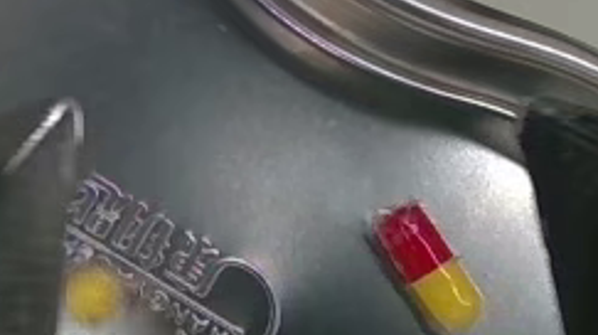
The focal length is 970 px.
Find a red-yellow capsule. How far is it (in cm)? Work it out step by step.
Location: (446, 296)
Edge pixels: (394, 211), (465, 326)
Size in pixels = sqrt((465 - 394)^2 + (326 - 211)^2) = 135 px
Physical size: about 1.8 cm
Distance = focal length * physical size / size in pixels = 970 * 1.8 / 135 = 12.9 cm
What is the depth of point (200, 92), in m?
0.150
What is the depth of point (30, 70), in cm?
15.3
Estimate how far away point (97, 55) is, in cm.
15.3
